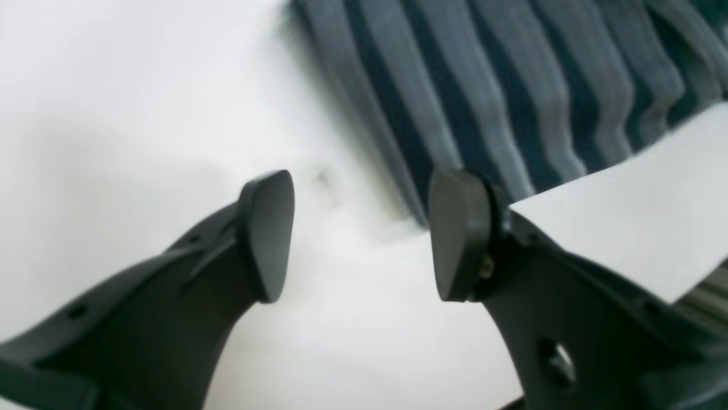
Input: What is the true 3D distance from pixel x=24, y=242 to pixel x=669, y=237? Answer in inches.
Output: Pixel x=24, y=242 and pixel x=669, y=237 sit about 17.2 in from each other.
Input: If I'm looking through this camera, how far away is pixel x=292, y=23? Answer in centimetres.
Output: The z-distance from the camera to pixel x=292, y=23 is 18.9 cm.
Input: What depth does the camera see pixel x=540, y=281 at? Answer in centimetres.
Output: In camera coordinates, pixel x=540, y=281 has a depth of 7.1 cm.
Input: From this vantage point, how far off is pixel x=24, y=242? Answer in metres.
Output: From where the picture was taken, pixel x=24, y=242 is about 0.215 m away.
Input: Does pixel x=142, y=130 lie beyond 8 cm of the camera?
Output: Yes.
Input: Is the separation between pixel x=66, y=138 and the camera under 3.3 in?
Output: No.
